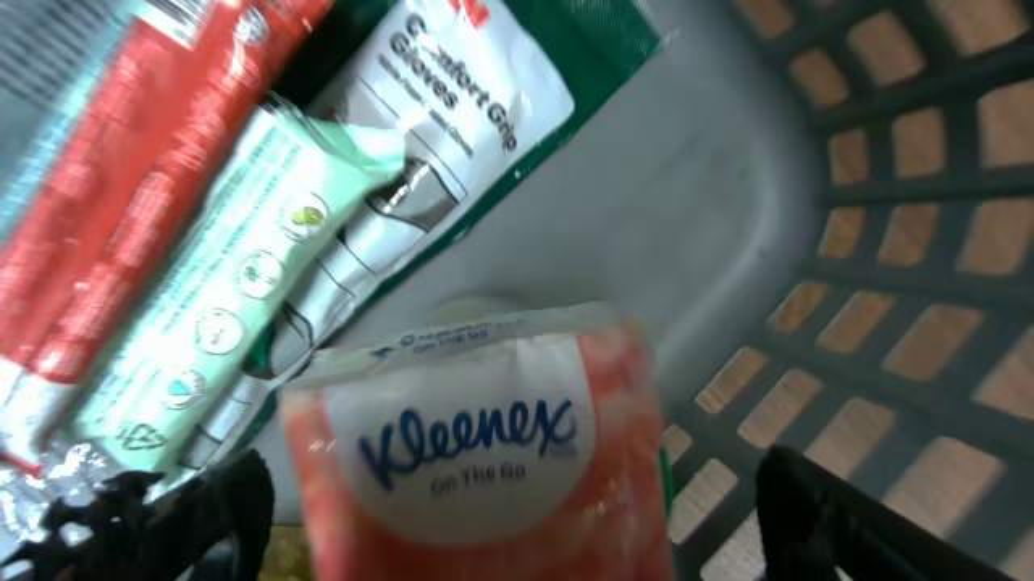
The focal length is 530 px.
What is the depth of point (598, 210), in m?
0.18
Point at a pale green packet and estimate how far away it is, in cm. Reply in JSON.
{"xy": [296, 179], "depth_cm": 13.5}
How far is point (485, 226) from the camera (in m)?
0.17
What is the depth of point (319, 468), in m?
0.07
